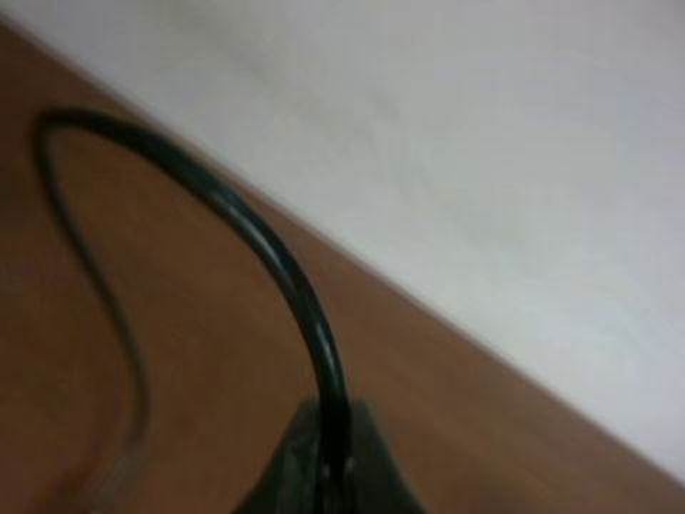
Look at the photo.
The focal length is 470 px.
extra camera distance pixel x=376, y=79 compared to pixel x=621, y=47 - 67mm
extra camera distance pixel x=675, y=369 compared to pixel x=582, y=219 - 96mm
extra camera distance pixel x=428, y=229 compared to pixel x=159, y=200 - 73mm
pixel x=114, y=490 depth from viewpoint - 298mm
pixel x=582, y=219 / pixel x=376, y=79 distance - 240mm
pixel x=428, y=229 to pixel x=114, y=490 straight line - 368mm
